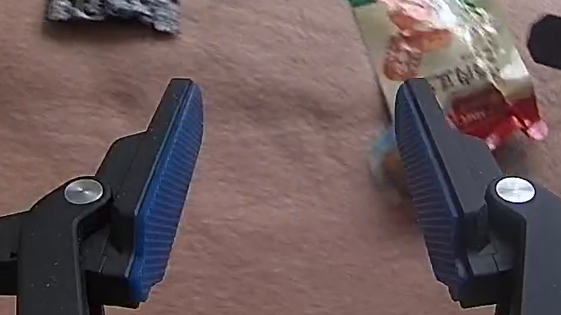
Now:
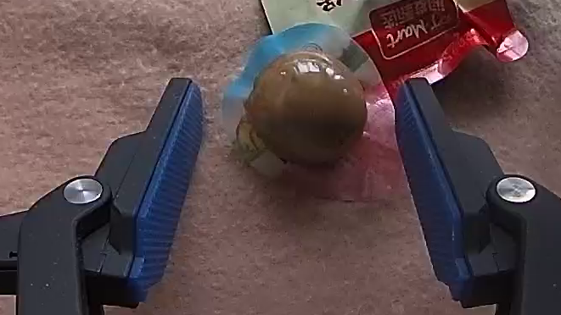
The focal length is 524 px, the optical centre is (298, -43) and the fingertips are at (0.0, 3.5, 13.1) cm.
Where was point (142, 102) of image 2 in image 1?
[302, 150]
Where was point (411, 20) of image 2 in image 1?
[476, 108]
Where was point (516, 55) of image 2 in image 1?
[539, 136]
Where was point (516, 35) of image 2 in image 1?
[540, 123]
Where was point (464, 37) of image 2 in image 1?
[508, 121]
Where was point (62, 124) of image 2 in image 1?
[246, 162]
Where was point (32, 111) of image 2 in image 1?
[224, 152]
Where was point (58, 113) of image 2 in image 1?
[243, 155]
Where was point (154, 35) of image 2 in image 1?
[311, 105]
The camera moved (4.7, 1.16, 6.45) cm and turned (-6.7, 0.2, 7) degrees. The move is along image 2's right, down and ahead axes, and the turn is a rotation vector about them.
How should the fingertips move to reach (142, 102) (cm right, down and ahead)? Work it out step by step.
In image 1: (302, 150)
Lens distortion: significant, but it mostly cancels in the depth
Without the rotation = (302, 150) rotated by (6.7, -0.2, -7) degrees = (319, 81)
Disparity in x = 319 - 142 = 177 px
Pixels from centre = 319 - 298 = 21 px
Depth = (focal length * move right - pixels from centre * move ahead) / disparity = (524 * 4.7 - 21 * 6.45) / 177 = (2462.8 - 135.45) / 177 = 2327.35 / 177 = 13.1 cm
Right of the camera ~ -4.2 cm
Down from the camera ~ 3.9 cm
Offset = (right, down, depth) - fingertips = (-4.2, 3.9, 13.1) - (0.0, 3.5, 13.1) = (-4.2, 0.4, 0.0) cm
Is that point where the fingertips would close? maybe
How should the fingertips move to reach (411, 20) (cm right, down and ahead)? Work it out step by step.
In image 1: (476, 108)
Lens distortion: too large to triangulate
Depth by eye ~ 13.9 cm
Right of the camera = (x - centre x) * depth / focal length = (411 - 298) * 13.9 / 524 = 3.0 cm
Down from the camera = (y - centre y) * depth / focal length = (20 - (-43)) * 13.9 / 524 = 1.7 cm
Offset = (right, down, depth) - fingertips = (3.0, 1.7, 13.9) - (0.0, 3.5, 13.1) = (3.0, -1.8, 0.8) cm
Is that point where the fingertips would close? maybe
